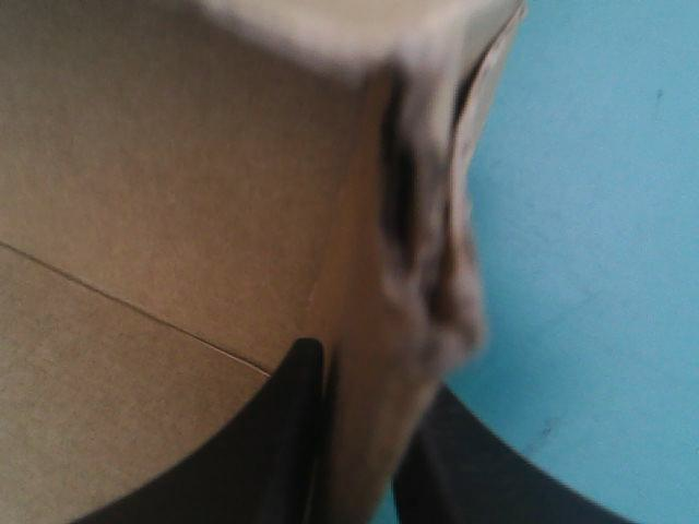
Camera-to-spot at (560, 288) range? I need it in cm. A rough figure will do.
22 centimetres.
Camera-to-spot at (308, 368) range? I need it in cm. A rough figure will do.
10 centimetres.
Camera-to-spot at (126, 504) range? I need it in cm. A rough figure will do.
6 centimetres.
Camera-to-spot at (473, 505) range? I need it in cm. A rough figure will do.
6 centimetres.
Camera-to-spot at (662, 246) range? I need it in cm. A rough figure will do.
22 centimetres.
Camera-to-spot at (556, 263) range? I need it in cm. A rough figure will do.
23 centimetres.
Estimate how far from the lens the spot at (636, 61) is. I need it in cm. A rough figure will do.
23 centimetres.
